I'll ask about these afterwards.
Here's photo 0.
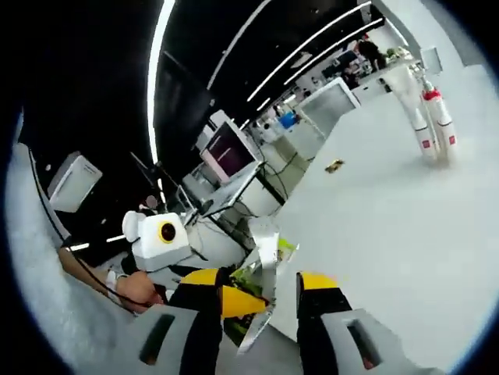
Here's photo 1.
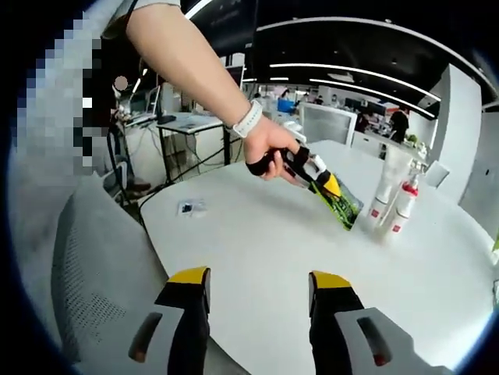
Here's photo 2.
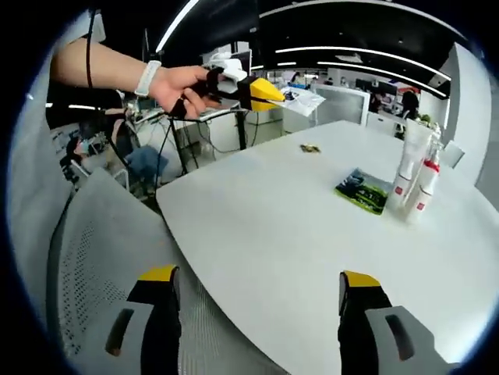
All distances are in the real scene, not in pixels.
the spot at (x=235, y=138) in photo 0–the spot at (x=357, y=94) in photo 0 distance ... 1.960m
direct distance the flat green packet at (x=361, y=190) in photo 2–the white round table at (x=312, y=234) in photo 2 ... 0.172m
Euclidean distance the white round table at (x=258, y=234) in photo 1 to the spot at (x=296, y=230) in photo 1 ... 0.071m
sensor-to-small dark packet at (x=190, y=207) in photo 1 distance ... 0.335m
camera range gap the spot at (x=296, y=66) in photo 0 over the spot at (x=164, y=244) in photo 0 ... 3.753m
